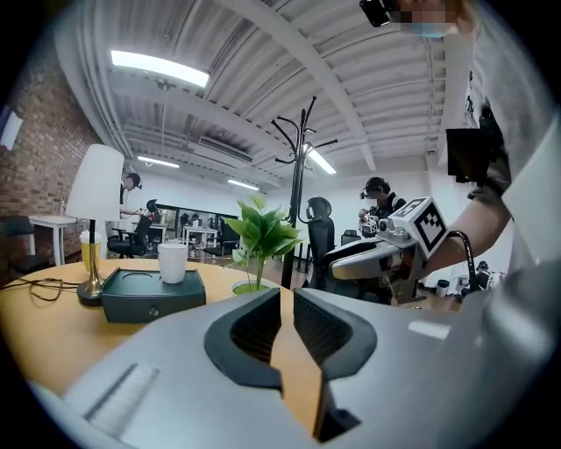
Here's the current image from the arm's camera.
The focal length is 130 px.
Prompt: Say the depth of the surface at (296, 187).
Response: approximately 0.65 metres

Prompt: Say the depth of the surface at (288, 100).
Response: approximately 1.64 metres

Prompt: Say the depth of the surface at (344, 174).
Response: approximately 3.41 metres

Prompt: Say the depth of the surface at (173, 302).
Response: approximately 0.20 metres

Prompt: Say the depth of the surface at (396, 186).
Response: approximately 2.55 metres

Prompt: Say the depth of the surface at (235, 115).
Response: approximately 1.90 metres

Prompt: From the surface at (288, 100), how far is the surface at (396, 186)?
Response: approximately 2.97 metres

